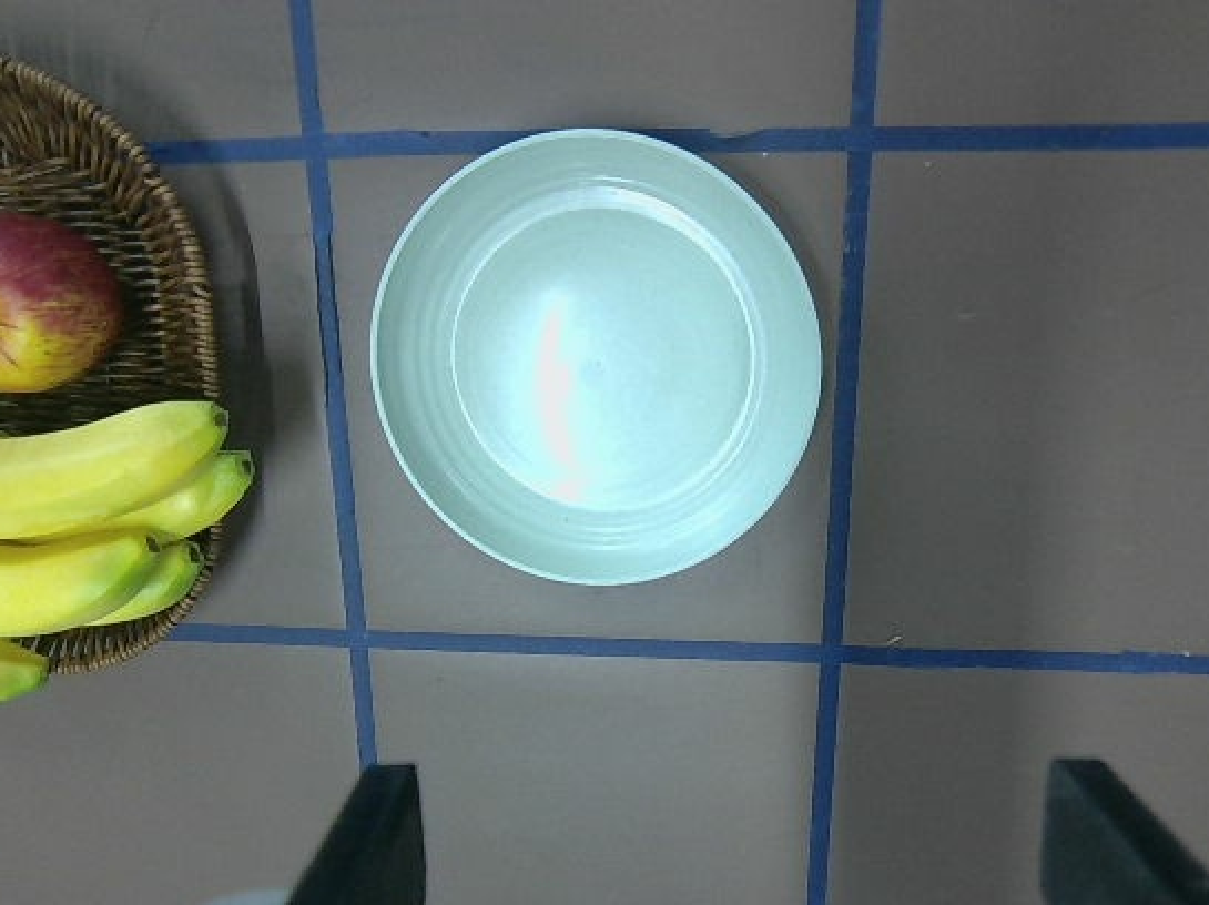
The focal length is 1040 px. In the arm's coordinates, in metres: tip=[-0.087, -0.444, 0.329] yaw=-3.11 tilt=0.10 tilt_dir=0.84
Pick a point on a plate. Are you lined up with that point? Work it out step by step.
Plate: pixel (597, 338)
Where the gripper would land: (749, 415)
Offset right in the image ≈ -0.068 m
Offset up in the image ≈ 0.035 m
Image right, in the arm's axes = (cos(yaw), sin(yaw)) = (cos(-3.11), sin(-3.11)) = (-1.000, -0.032)
Image up, in the arm's axes = (-sin(yaw), cos(yaw)) = (0.032, -1.000)
Move = offset right × image right + offset up × image up = -0.068 × (-1.000, -0.032) + 0.035 × (0.032, -1.000) = (0.069, -0.033) m
New position = tip + move = (-0.087, -0.444) + (0.069, -0.033) = (-0.018, -0.477) m
Distance to move = √(0.069² + (-0.033)²) = 0.076 m
Lined up (within 0.02 m)? 0.076 ≥ 0.02, so no
